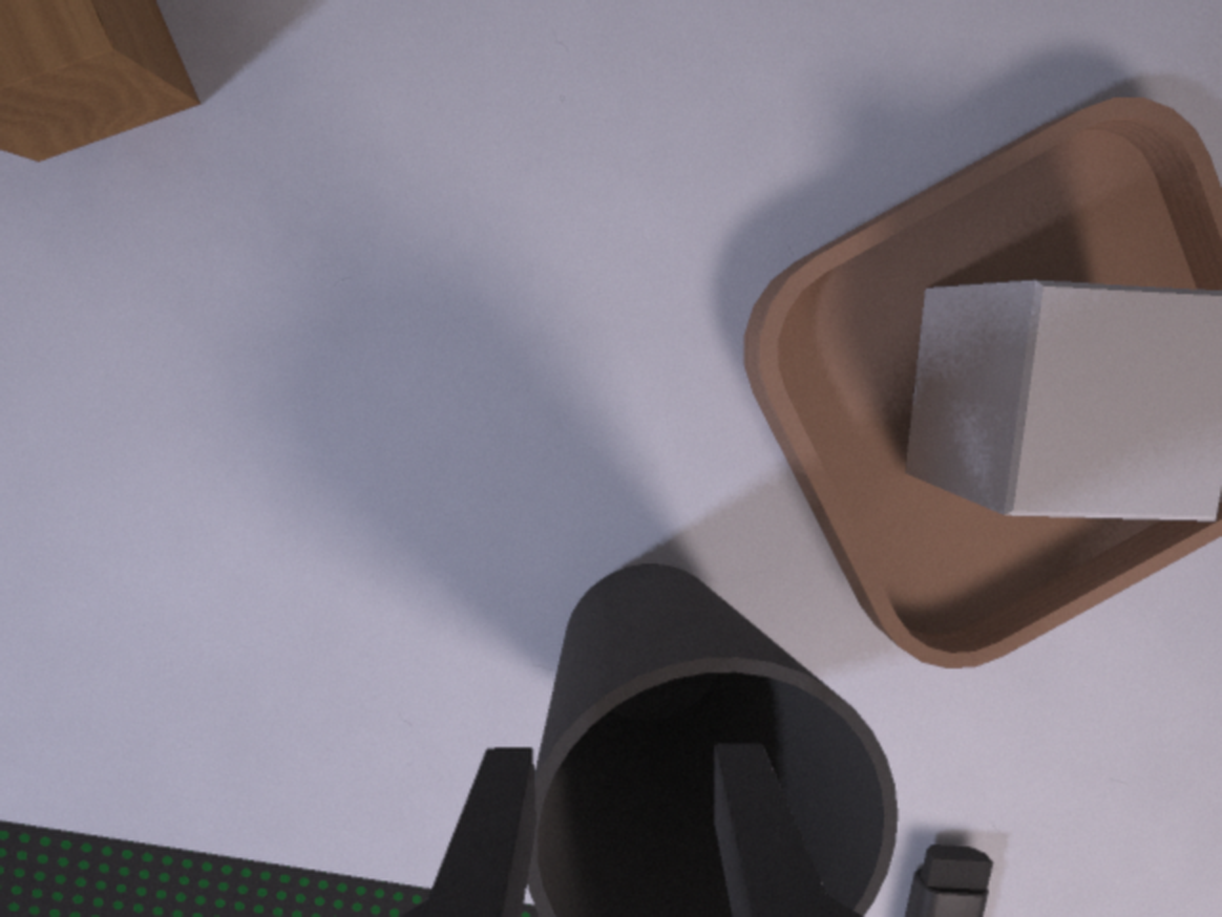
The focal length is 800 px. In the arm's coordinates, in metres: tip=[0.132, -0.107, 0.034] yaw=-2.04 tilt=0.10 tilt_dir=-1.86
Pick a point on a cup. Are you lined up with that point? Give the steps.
Cup: at (659, 755)
Where the gripper would land: (602, 666)
Offset right in the picture ≈ 0.020 m
Offset up in the picture ≈ -0.051 m
Picture right, in the arm's axes = (cos(yaw), sin(yaw)) = (cos(-2.04), sin(-2.04)) = (-0.452, -0.892)
Picture up, in the arm's axes = (-sin(yaw), cos(yaw)) = (0.892, -0.452)
Move = offset right × picture right + offset up × picture up = 0.020 × (-0.452, -0.892) + (-0.051) × (0.892, -0.452) = (-0.055, 0.005) m
New position = tip + move = (0.132, -0.107) + (-0.055, 0.005) = (0.077, -0.102) m
Distance to move = √((-0.055)² + 0.005²) = 0.055 m
Lined up (within 0.02 m)? 0.055 ≥ 0.02, so no
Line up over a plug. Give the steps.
Plug: at (949, 883)
Where the gripper would land: (602, 666)
Offset right in the picture ≈ 0.122 m
Offset up in the picture ≈ -0.113 m
Picture right, in the arm's axes = (cos(yaw), sin(yaw)) = (cos(-2.04), sin(-2.04)) = (-0.452, -0.892)
Picture up, in the arm's axes = (-sin(yaw), cos(yaw)) = (0.892, -0.452)
Move = offset right × picture right + offset up × picture up = 0.122 × (-0.452, -0.892) + (-0.113) × (0.892, -0.452) = (-0.156, -0.058) m
New position = tip + move = (0.132, -0.107) + (-0.156, -0.058) = (-0.024, -0.165) m
Distance to move = √((-0.156)² + (-0.058)²) = 0.166 m
Lined up already (within 0.02 m)? 0.166 ≥ 0.02, so no
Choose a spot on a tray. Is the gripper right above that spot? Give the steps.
Tray: at (865, 362)
Where the gripper would land: (602, 666)
Offset right in the picture ≈ 0.088 m
Offset up in the picture ≈ 0.065 m
Picture right, in the arm's axes = (cos(yaw), sin(yaw)) = (cos(-2.04), sin(-2.04)) = (-0.452, -0.892)
Picture up, in the arm's axes = (-sin(yaw), cos(yaw)) = (0.892, -0.452)
Move = offset right × picture right + offset up × picture up = 0.088 × (-0.452, -0.892) + 0.065 × (0.892, -0.452) = (0.018, -0.108) m
New position = tip + move = (0.132, -0.107) + (0.018, -0.108) = (0.150, -0.215) m
Distance to move = √(0.018² + (-0.108)²) = 0.109 m
Lined up (within 0.02 m)? 0.109 ≥ 0.02, so no
